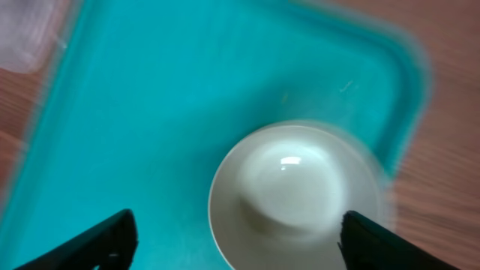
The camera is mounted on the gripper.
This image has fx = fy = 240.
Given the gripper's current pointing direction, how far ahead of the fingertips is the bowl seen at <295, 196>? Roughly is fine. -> 0.10m.
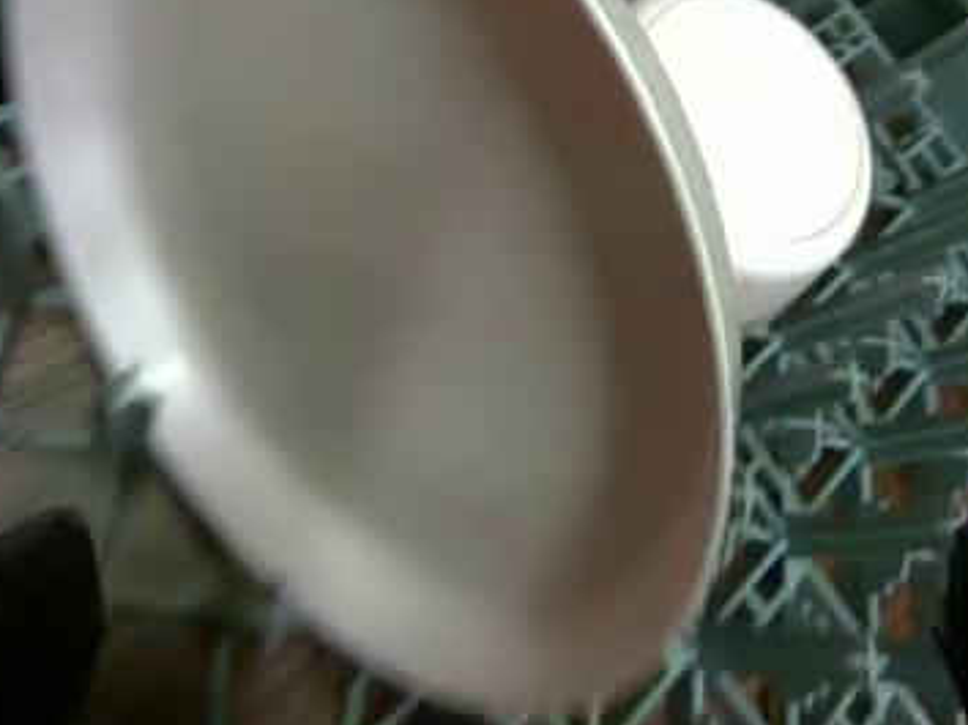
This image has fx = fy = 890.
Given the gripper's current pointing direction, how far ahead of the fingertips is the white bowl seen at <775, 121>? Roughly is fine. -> 0.19m.
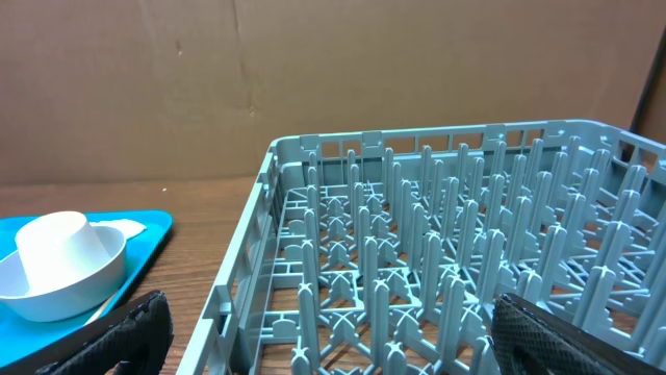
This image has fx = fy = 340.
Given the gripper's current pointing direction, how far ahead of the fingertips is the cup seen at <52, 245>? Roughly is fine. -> 0.19m.
